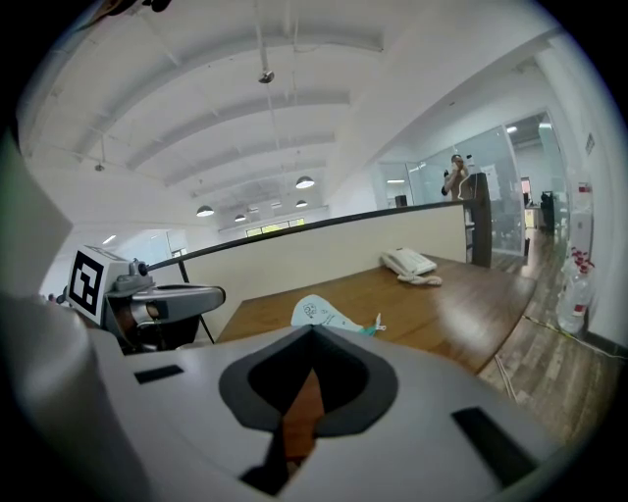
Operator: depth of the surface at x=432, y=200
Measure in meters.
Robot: Maybe 3.270 meters.
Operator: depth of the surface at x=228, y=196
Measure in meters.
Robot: Maybe 4.408 meters.
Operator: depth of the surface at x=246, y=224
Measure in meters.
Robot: Maybe 4.835 meters.
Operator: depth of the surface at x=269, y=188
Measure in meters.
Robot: Maybe 4.755 meters.
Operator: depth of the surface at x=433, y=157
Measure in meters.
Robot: Maybe 2.816 meters.
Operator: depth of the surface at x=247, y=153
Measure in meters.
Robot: Maybe 3.344 meters.
